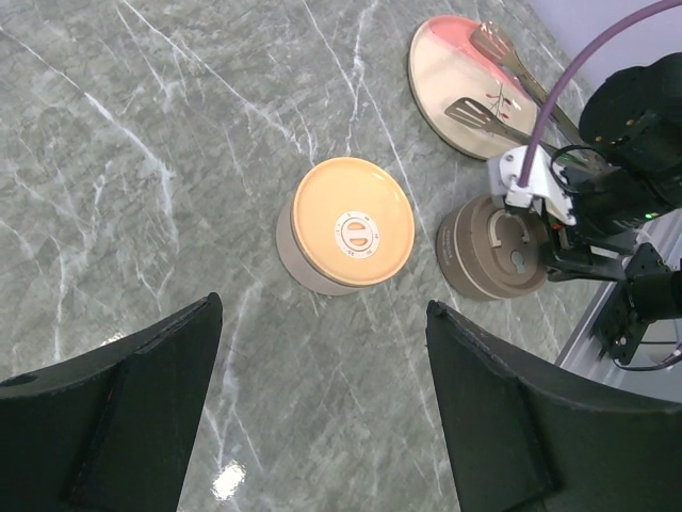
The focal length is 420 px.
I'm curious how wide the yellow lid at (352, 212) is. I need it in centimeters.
roughly 11.4 cm
